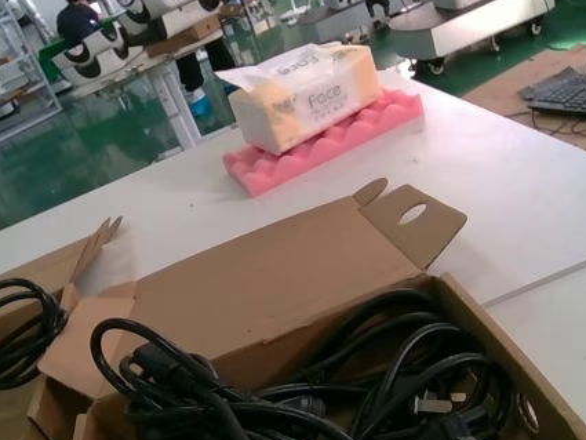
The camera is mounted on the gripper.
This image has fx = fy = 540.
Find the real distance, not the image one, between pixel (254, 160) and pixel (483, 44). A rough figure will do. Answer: Estimated: 87 in.
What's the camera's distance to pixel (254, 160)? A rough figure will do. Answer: It's about 26 in away.
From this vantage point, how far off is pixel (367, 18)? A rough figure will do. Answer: Maybe 130 in.
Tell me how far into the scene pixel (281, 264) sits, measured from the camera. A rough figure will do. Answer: The depth is 18 in.
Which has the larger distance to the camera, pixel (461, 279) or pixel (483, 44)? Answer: My answer is pixel (483, 44).
